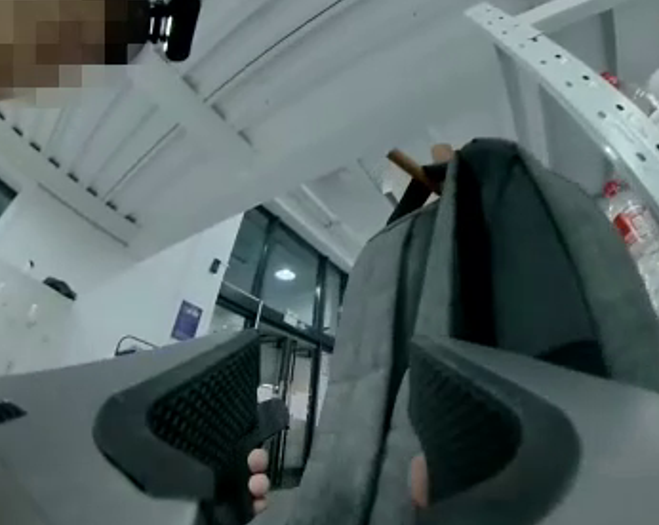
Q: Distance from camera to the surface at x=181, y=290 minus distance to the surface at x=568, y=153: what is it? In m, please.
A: around 2.67 meters
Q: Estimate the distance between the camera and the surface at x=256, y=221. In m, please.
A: around 4.68 meters
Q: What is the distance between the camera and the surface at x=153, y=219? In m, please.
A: around 2.59 meters
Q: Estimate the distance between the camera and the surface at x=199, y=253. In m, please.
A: around 3.42 meters
